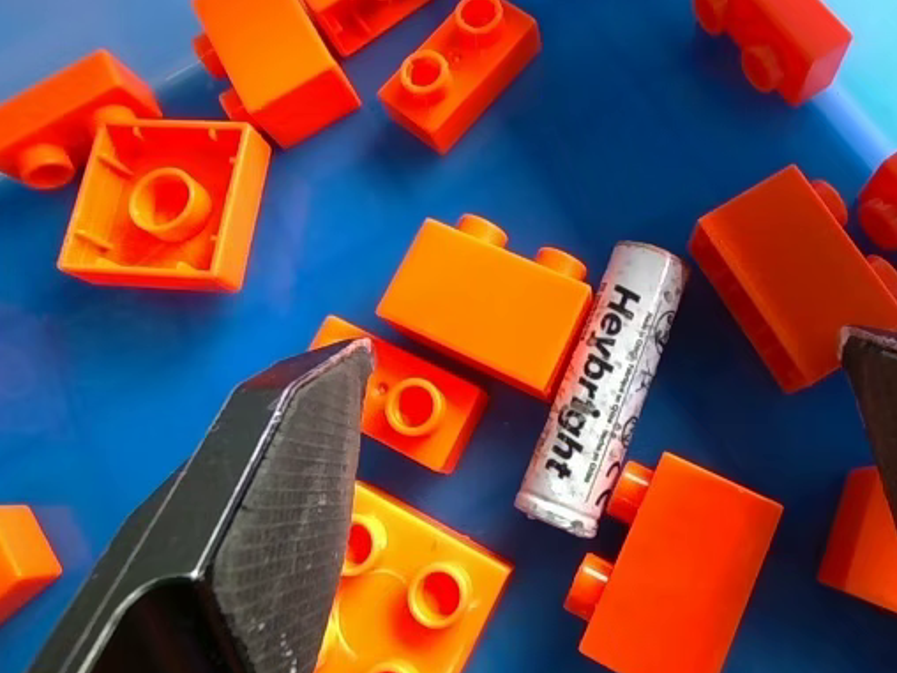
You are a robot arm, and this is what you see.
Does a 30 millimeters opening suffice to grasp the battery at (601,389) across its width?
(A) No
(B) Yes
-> (B) Yes
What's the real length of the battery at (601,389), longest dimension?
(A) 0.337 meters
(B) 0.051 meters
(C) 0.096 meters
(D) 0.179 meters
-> (B) 0.051 meters
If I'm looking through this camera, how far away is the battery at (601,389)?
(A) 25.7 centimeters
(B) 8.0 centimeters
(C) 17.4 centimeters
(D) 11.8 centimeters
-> (D) 11.8 centimeters
